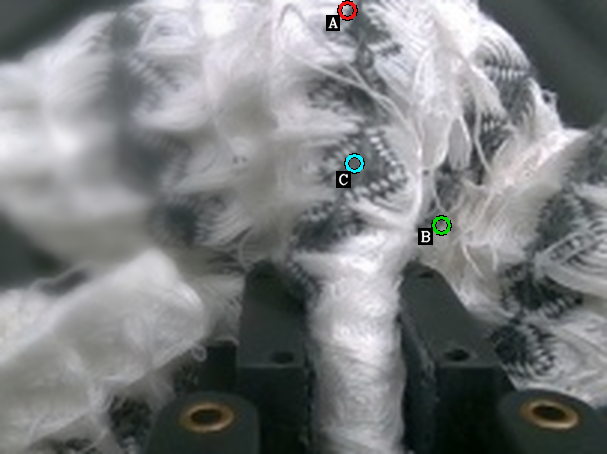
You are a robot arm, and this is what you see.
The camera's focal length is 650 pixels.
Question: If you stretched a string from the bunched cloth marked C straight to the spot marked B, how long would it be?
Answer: 2.7 cm

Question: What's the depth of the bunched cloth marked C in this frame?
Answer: 9.2 cm

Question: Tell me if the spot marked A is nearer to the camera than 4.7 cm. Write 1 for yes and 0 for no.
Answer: 0

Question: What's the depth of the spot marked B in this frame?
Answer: 11.2 cm

